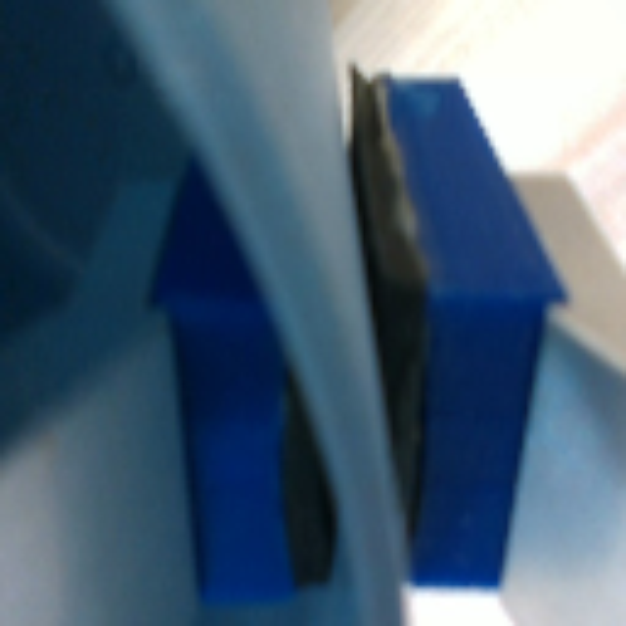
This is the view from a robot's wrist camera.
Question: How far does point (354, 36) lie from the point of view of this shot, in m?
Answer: 0.148 m.

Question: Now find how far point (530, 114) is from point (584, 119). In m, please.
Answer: 0.013 m.

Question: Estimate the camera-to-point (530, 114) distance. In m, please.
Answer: 0.152 m.

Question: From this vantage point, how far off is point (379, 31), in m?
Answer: 0.147 m.

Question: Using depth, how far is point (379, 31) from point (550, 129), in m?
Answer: 0.047 m.

